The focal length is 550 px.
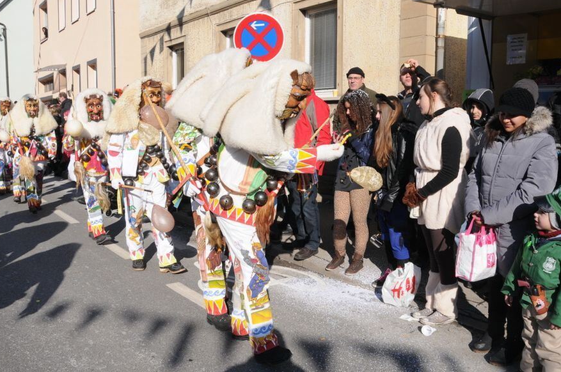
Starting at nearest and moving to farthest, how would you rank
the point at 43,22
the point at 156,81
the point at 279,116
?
the point at 279,116
the point at 156,81
the point at 43,22

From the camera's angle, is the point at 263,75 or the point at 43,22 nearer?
the point at 263,75

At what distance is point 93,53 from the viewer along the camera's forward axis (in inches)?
780

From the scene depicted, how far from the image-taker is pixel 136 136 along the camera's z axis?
18.8 ft

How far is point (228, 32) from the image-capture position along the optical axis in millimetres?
12815

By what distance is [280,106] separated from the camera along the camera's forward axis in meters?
3.27

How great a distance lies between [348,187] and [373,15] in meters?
4.44

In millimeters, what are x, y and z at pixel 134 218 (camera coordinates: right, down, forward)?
(-1578, 357, 6011)

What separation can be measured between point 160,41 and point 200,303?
12.1 metres

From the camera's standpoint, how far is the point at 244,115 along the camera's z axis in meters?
3.29

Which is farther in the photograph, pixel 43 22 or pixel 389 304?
pixel 43 22

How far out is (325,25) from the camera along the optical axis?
399 inches

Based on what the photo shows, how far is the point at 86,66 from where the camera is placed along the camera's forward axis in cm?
2071

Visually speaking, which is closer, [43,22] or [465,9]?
[465,9]

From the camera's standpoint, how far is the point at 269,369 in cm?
362

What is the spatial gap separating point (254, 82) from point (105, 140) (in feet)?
10.5

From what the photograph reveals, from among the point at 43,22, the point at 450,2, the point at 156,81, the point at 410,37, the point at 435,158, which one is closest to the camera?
the point at 435,158

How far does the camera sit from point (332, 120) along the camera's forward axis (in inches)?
250

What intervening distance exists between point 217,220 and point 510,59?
6221mm

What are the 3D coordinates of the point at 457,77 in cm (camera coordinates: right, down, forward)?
(276, -169, 858)

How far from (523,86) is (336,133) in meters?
1.75

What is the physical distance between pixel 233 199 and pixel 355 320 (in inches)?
62.0

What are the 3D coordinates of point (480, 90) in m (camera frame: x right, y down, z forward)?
(1.99, -0.95, 5.47)
